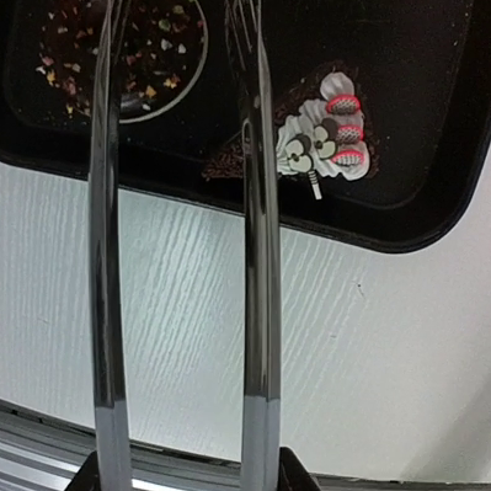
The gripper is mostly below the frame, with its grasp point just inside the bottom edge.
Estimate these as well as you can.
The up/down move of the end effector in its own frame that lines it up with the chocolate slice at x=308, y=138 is 62mm up.
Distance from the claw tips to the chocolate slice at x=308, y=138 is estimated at 115mm.
